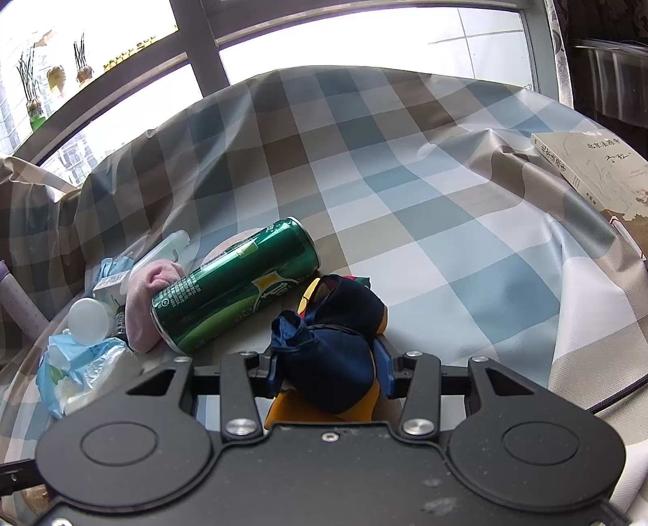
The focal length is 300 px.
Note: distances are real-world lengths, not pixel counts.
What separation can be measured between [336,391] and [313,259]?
0.463 ft

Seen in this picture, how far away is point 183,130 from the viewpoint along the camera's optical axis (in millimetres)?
449

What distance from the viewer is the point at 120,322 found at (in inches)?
9.99

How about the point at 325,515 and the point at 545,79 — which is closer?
the point at 325,515

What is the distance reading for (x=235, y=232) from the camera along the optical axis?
1.299 ft

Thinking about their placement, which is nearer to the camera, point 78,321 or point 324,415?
point 324,415

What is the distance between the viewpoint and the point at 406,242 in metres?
0.257

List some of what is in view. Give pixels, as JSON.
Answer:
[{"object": "book", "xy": [595, 173]}]

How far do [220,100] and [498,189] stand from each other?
0.460 metres

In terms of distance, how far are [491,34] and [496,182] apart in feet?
3.191

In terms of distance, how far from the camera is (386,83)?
466 millimetres

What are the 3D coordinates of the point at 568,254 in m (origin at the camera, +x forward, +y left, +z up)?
(0.152, -0.154, 0.009)

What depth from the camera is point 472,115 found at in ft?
1.340

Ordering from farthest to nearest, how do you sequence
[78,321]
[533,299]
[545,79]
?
[545,79], [78,321], [533,299]

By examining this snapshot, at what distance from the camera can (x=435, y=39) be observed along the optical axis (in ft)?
2.363

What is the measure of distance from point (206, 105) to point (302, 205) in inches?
11.06

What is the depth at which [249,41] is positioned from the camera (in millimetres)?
605

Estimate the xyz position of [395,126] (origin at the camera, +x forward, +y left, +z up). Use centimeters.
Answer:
(44.2, -10.4, 22.7)
